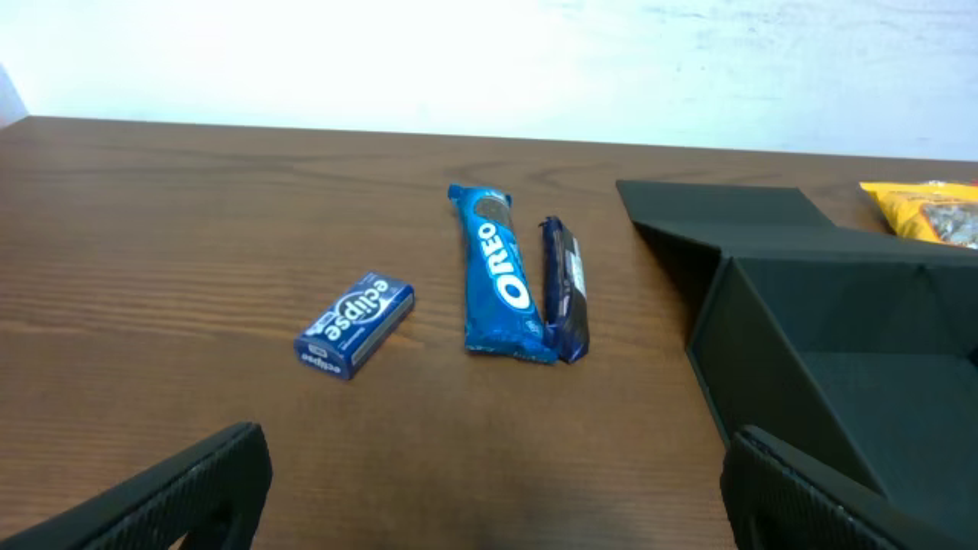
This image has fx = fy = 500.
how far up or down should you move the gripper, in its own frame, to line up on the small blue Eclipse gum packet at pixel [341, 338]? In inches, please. It's 3.6 in down in the gripper's frame.
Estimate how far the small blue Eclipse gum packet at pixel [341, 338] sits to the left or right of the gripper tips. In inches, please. 3.5 in to the left.
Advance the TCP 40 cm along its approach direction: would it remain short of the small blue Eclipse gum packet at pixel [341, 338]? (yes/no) No
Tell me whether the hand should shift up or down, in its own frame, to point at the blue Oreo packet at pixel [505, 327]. Move the gripper down.
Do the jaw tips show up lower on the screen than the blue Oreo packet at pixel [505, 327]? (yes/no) Yes.
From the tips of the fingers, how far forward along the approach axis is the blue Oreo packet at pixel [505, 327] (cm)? Estimated 18.5 cm.
